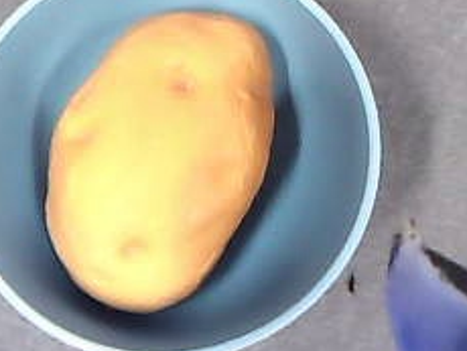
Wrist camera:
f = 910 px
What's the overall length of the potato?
9.3 cm
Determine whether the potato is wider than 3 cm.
Yes
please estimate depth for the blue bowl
28.4 cm
